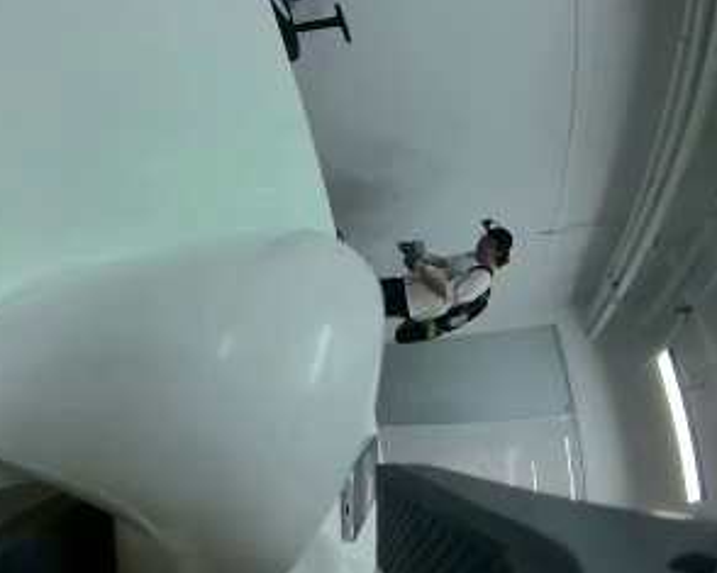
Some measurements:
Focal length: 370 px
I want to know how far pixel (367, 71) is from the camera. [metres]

Around 2.29 m

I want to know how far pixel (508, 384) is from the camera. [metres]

Around 4.27 m

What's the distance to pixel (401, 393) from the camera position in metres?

Around 4.46 m

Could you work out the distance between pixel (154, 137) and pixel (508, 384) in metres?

Around 4.68 m

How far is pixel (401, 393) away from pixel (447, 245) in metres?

Around 1.88 m

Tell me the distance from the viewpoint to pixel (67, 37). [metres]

Around 0.09 m

